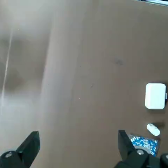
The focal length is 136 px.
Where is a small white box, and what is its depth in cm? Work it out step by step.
Pixel: (156, 96)
Edge pixels: (156, 82), (156, 109)
Span in the image = 109 − 82 = 27 px
Actual span ≈ 11.2 cm
Depth = focal length × actual span ÷ span in the image = 136 × 11.2 ÷ 27 = 56.4 cm
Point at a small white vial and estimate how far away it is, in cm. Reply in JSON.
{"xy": [153, 129], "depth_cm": 56.0}
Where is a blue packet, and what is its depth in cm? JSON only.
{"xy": [144, 144], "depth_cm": 60.1}
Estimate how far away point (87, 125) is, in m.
0.601
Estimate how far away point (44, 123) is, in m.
0.601
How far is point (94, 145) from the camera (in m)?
0.610
